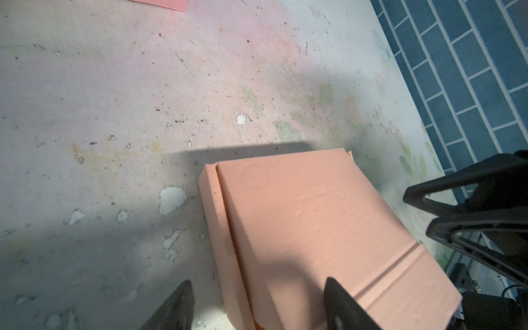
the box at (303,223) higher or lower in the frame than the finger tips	higher
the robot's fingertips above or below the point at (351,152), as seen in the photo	below
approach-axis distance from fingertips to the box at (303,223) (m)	0.035
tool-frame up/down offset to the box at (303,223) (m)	0.009 up
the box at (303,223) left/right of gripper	right
